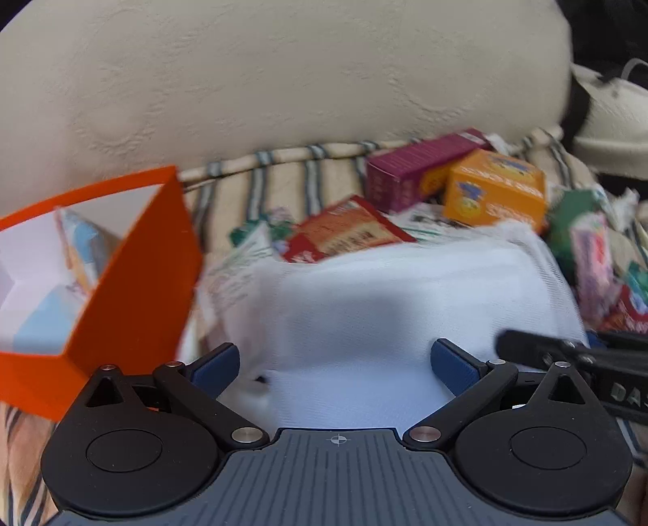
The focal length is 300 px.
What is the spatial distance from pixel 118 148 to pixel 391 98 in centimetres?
33.1

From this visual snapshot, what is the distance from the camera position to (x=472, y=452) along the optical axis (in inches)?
1.98

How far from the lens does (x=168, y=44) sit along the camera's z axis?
0.216 meters

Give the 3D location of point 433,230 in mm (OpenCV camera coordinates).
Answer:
(78, -35, 229)

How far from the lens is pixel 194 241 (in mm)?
232

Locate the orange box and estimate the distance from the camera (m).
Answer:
[133, 275], 0.133 m

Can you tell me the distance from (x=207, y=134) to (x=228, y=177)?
5.9 centimetres

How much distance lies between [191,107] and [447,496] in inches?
14.31

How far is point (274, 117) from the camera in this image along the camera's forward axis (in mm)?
296

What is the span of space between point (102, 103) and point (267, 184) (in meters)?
0.241

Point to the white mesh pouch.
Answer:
(385, 308)

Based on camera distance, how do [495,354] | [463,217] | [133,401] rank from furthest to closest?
[463,217]
[495,354]
[133,401]

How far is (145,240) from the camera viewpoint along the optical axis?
14.6 cm

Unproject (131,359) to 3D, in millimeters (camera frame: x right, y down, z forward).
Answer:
(-101, 42, 122)

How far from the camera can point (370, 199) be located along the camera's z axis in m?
0.277

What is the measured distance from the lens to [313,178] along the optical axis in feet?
0.995

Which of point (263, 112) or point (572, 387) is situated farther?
point (263, 112)

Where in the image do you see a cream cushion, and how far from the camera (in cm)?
[284,81], 27.1 cm

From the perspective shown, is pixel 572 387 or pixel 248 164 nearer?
pixel 572 387

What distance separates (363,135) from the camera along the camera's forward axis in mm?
326
